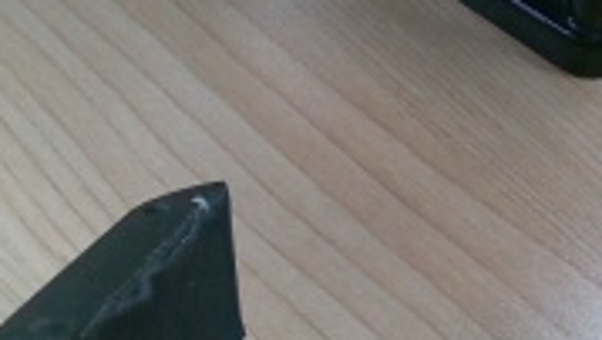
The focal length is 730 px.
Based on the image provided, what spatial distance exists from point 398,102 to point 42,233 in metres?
0.091

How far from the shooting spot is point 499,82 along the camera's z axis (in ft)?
0.598

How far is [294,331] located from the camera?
0.538 ft

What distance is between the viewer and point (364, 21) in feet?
0.655

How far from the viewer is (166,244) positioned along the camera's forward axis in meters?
0.085

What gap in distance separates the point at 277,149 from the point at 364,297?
0.148 ft

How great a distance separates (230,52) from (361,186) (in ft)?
0.182

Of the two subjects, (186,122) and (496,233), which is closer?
(496,233)

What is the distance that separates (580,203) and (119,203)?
0.110 meters

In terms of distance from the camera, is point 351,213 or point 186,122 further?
point 186,122

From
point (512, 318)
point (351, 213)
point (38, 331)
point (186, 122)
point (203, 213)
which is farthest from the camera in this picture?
point (186, 122)

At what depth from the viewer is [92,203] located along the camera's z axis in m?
0.191

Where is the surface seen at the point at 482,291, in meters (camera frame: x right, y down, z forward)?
(0.040, 0.027, 0.158)

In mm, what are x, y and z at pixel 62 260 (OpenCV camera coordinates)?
(-54, 21, 185)

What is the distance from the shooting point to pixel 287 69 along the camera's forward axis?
0.649ft

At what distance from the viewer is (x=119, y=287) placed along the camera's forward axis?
3.01 inches

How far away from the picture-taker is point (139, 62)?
0.209 metres
